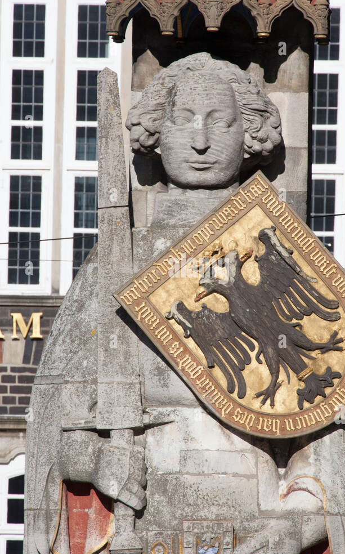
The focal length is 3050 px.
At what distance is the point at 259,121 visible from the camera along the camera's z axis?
14541 millimetres

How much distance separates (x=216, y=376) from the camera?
13864 mm

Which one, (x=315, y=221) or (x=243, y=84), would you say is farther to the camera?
(x=315, y=221)

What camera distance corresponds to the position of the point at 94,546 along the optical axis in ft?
46.5

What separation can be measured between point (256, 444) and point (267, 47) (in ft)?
7.78

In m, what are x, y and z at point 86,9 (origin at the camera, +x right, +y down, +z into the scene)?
(-0.94, -2.93, 33.34)

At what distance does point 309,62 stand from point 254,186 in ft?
4.38

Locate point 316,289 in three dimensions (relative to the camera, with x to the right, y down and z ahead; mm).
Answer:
(666, 59, 14143)

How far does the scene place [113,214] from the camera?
14.2 metres

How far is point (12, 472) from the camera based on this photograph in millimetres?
33098

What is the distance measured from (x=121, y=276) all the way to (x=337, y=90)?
19.5 metres

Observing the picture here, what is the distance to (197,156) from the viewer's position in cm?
1434

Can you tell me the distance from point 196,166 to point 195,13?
3.31 ft

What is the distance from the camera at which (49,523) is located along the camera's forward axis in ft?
46.8

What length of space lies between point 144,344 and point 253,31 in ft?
6.28

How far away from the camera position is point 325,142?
110 feet

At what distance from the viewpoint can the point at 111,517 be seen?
14192mm

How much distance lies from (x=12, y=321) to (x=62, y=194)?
1.53 m

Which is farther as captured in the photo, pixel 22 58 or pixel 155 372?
pixel 22 58

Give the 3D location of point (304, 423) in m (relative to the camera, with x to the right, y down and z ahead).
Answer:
(0.60, 0.67, 13.85)

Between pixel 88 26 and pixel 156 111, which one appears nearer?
pixel 156 111
